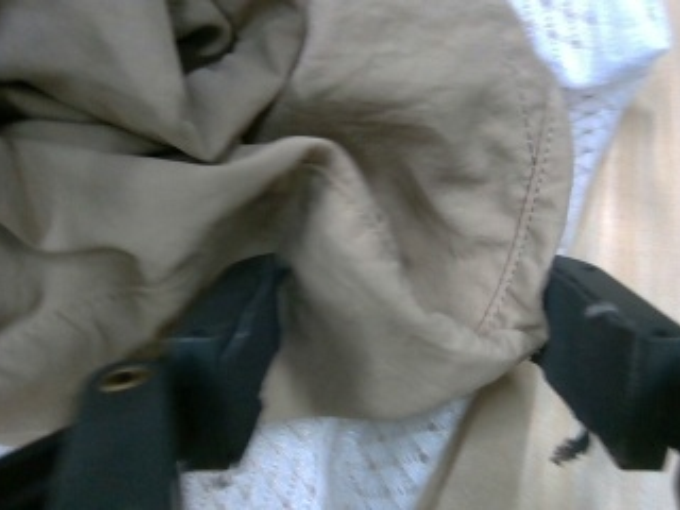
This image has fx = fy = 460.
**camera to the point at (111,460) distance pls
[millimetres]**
Around 53 millimetres.

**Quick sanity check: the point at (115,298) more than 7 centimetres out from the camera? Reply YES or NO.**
YES.

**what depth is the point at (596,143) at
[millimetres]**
Around 136 millimetres.

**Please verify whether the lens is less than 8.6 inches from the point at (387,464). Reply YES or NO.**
YES.

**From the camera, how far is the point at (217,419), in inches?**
Around 2.7 inches.

